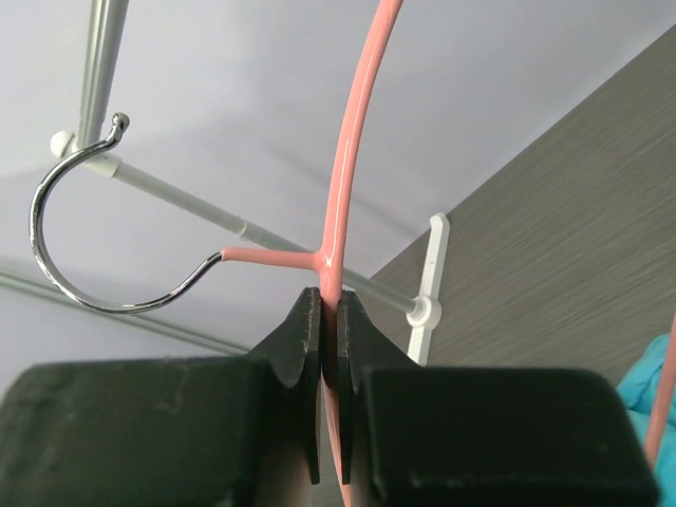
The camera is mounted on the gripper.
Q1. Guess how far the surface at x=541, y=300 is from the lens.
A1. 54.3 centimetres.

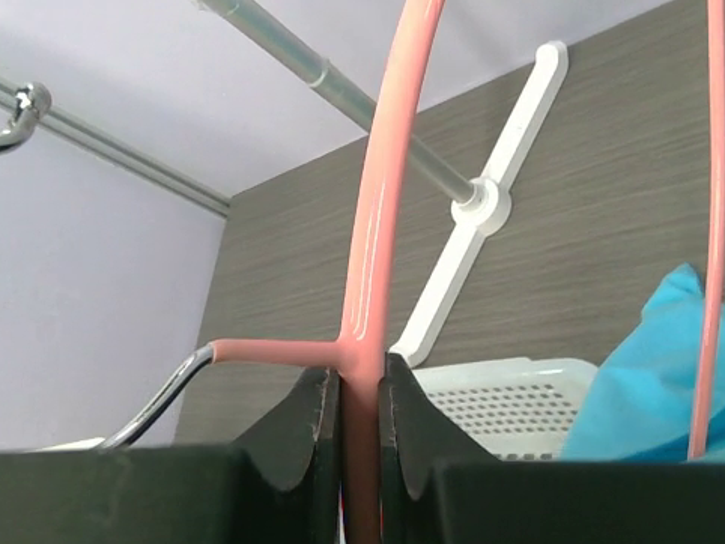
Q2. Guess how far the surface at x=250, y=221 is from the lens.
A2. 98.3 centimetres.

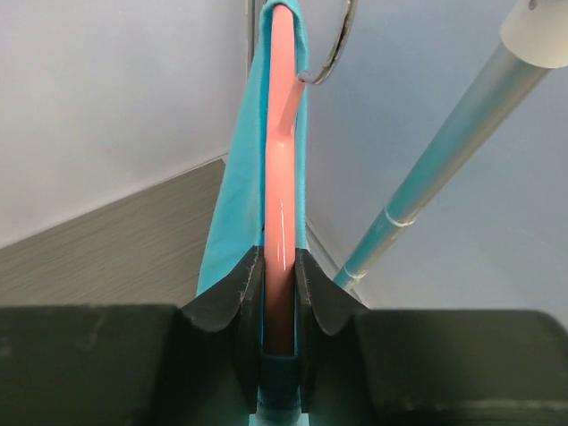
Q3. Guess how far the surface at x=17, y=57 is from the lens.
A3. 38.5 centimetres.

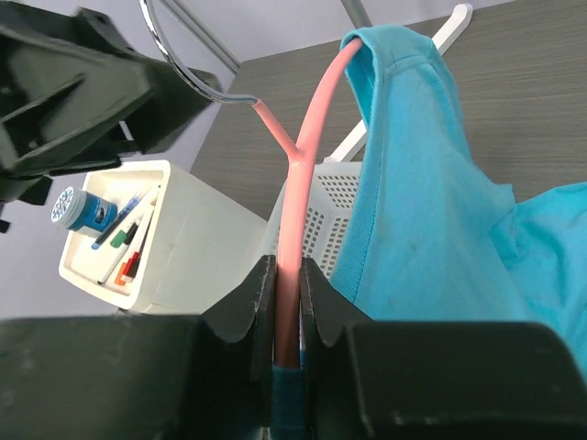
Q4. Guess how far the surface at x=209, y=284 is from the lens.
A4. 51.0 centimetres.

